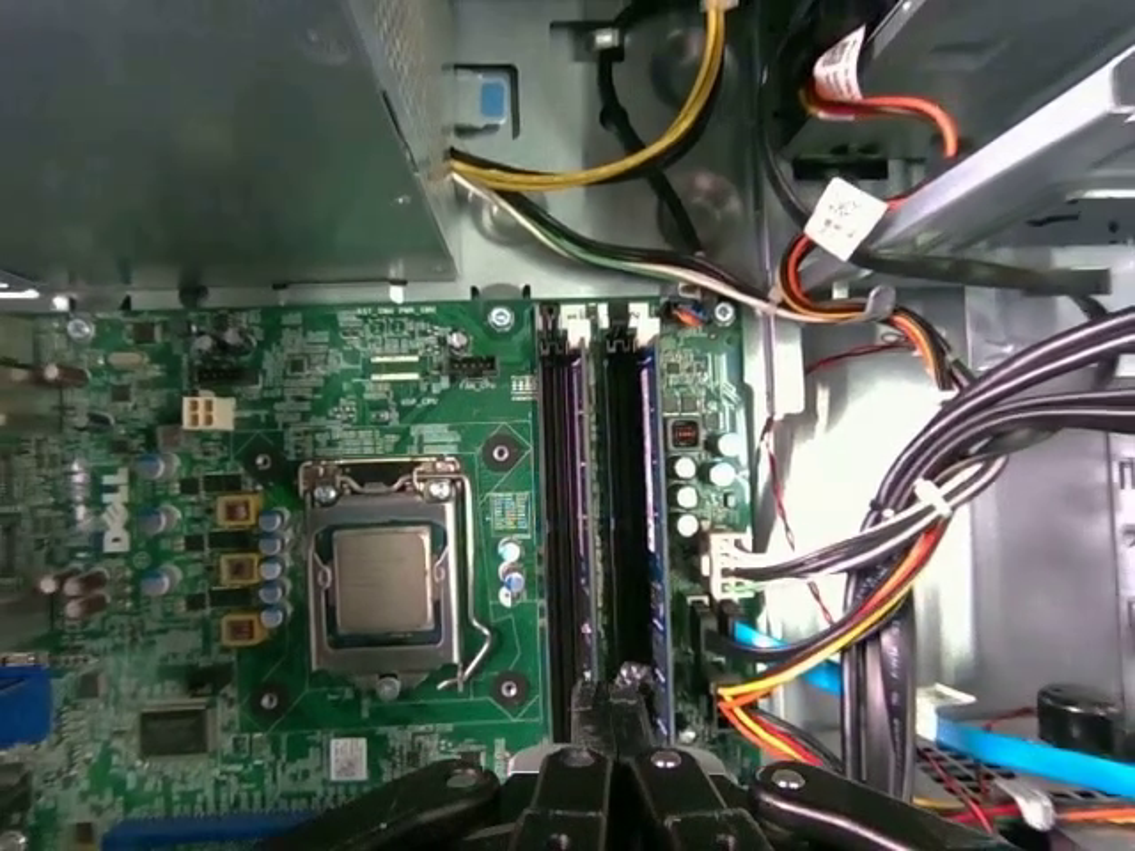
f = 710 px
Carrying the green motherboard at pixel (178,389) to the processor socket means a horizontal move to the right in the frame.
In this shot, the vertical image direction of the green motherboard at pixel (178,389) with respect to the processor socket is up.
